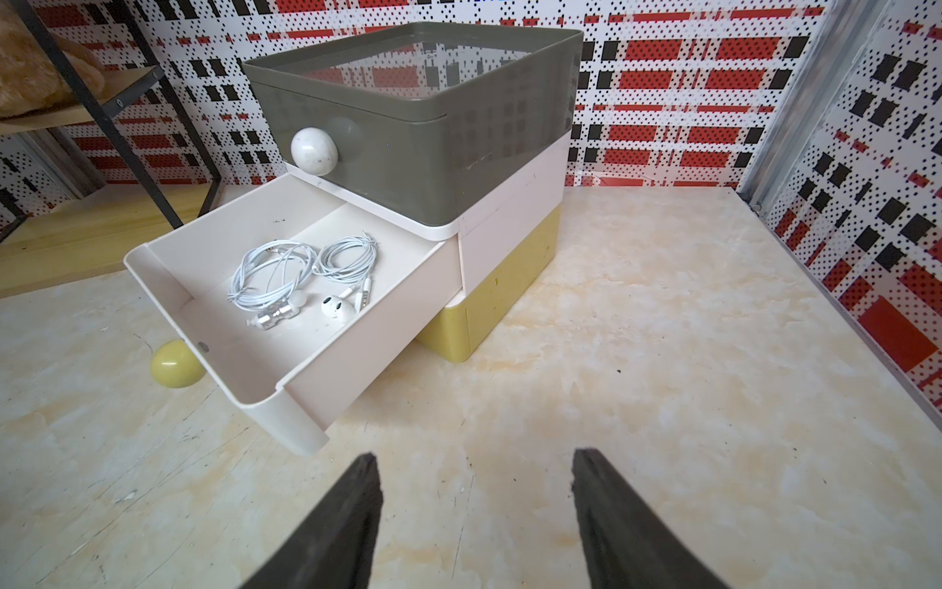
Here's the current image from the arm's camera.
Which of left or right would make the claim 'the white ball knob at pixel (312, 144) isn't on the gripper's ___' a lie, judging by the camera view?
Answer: left
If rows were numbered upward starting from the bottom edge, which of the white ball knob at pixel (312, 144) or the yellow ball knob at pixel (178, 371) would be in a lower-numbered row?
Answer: the yellow ball knob
